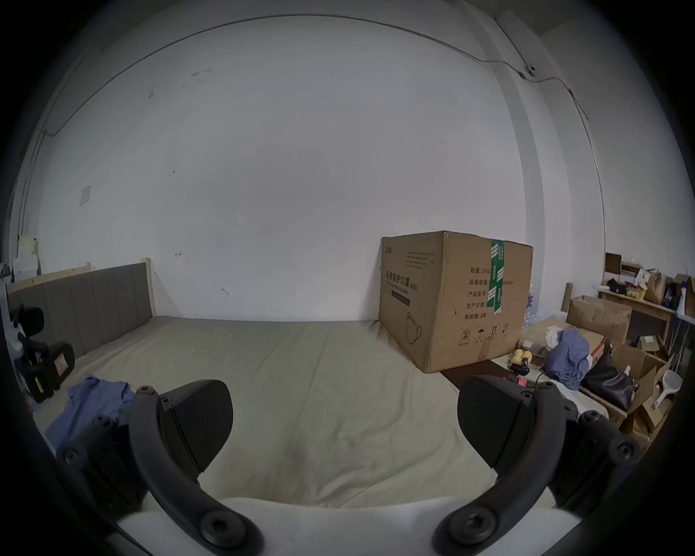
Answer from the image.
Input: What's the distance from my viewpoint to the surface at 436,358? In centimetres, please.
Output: about 65.8 cm
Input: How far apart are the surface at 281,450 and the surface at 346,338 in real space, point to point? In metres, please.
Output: about 0.644 m
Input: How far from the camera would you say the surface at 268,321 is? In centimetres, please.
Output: about 113.9 cm
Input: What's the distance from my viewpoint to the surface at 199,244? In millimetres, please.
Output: about 1004 mm
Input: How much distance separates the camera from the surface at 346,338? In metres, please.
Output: about 0.951 m
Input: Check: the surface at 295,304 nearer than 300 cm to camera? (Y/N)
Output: Y
